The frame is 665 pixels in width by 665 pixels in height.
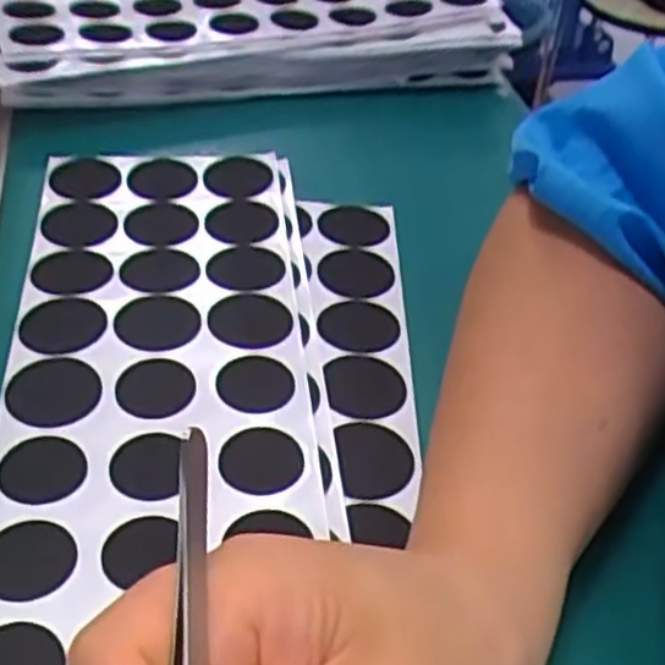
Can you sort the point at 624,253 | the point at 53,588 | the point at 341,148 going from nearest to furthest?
the point at 53,588 → the point at 624,253 → the point at 341,148

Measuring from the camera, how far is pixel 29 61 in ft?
1.57

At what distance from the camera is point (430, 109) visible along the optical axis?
0.55 meters

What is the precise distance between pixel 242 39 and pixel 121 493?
0.31 meters

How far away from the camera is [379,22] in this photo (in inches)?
21.12

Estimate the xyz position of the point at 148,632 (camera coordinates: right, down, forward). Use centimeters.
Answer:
(-3.5, 5.8, 16.8)

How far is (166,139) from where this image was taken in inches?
19.76

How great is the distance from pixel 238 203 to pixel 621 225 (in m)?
0.20

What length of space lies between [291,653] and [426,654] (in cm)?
2.9

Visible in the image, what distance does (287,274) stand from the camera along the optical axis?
395 mm

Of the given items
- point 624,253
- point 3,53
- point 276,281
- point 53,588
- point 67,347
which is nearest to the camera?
point 53,588

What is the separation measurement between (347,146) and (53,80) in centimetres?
16.9

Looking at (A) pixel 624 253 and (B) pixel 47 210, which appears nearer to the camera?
(A) pixel 624 253

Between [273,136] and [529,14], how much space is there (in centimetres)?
79.9

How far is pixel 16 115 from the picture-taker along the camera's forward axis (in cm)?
50.0

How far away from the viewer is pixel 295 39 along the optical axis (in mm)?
528

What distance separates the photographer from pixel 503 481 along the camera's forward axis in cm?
25.4

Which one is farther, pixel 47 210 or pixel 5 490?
pixel 47 210

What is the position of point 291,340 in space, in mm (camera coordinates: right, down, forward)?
(-17, 3, 362)

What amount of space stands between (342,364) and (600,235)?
0.11 metres

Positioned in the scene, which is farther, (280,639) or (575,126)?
(575,126)

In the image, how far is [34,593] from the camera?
266 mm

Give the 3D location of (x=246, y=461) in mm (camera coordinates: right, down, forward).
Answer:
(-31, 46, 316)
